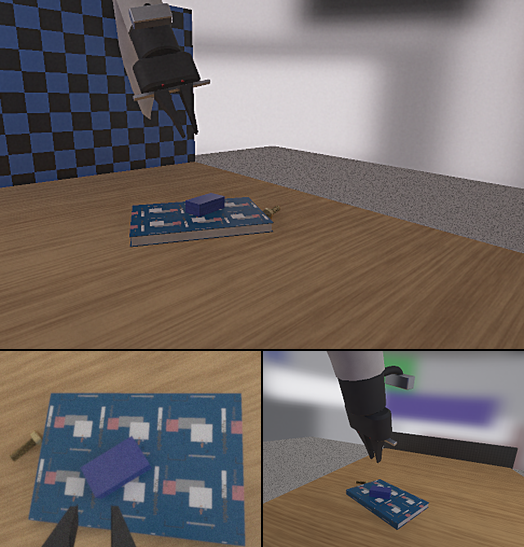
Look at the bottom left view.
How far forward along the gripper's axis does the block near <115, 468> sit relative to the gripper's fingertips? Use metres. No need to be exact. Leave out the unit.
0.11
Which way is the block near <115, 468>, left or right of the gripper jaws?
right
